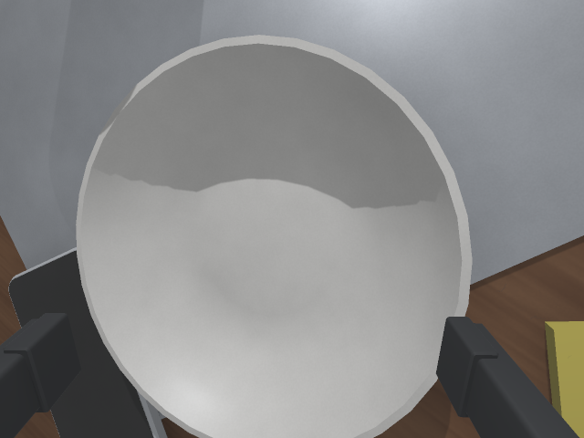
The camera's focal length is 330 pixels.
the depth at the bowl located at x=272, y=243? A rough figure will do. The bowl located at x=272, y=243 sits about 16 cm away.
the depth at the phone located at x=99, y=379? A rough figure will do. The phone located at x=99, y=379 sits about 19 cm away.
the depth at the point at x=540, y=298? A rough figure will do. The point at x=540, y=298 sits about 13 cm away.
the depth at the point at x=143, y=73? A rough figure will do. The point at x=143, y=73 sits about 18 cm away.
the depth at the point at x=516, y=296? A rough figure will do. The point at x=516, y=296 sits about 14 cm away.
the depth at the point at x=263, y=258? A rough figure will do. The point at x=263, y=258 sits about 16 cm away.
